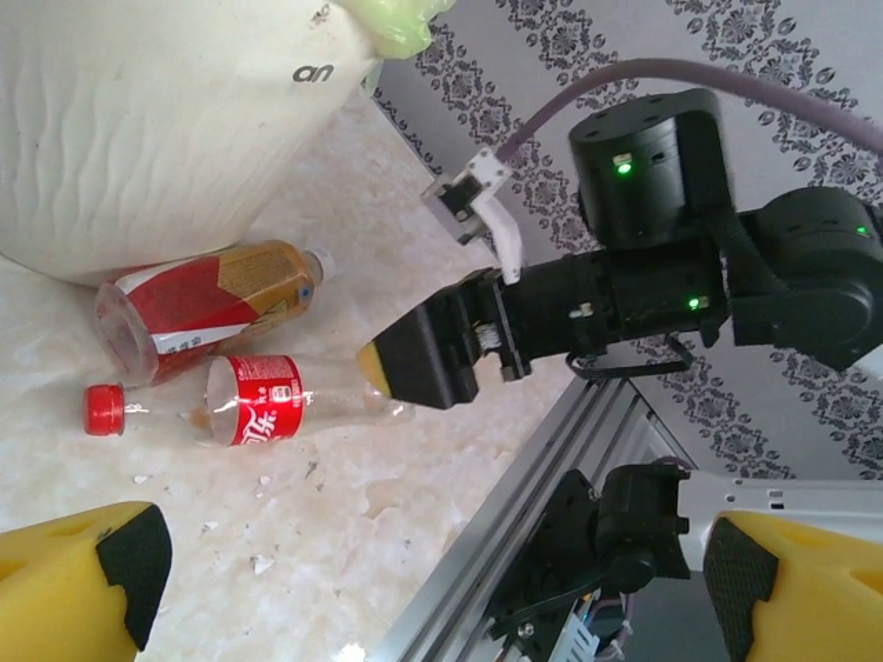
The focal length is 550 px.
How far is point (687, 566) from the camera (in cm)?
40.6
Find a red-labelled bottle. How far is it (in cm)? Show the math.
Position in the image: (235, 400)
Edges: (243, 355), (249, 445)
Span in pixels = √((249 − 243)² + (445 − 355)²) = 90 px
True span ≈ 6.0 cm
Distance = focal length × true span / span in pixels = 550 × 6.0 / 90 = 36.7 cm
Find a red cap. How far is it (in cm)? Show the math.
Position in the image: (102, 399)
Edges: (103, 385), (103, 435)
Span in pixels = 435 − 385 = 50 px
True span ≈ 2.9 cm
Distance = focal length × true span / span in pixels = 550 × 2.9 / 50 = 31.9 cm
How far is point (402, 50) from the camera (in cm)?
27.2
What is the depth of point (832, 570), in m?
0.069
